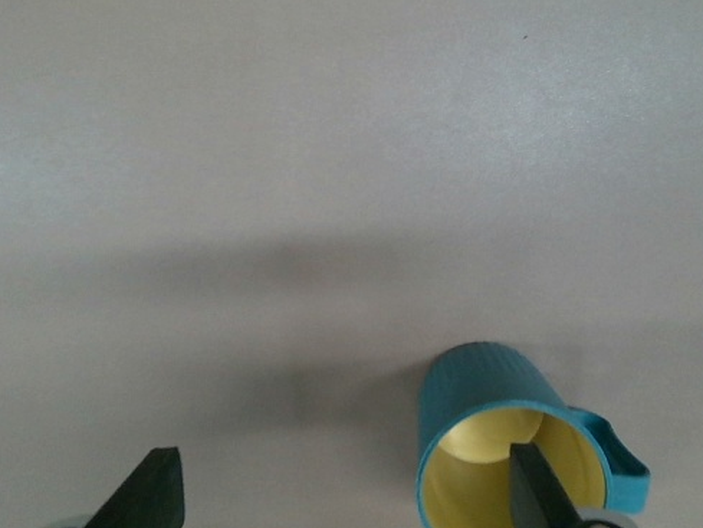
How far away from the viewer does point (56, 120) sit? around 0.322 m
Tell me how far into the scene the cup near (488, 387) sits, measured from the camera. around 0.246 m
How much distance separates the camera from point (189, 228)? around 0.323 m
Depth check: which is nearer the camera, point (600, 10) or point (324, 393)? point (600, 10)
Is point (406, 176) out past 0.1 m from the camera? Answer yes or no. yes
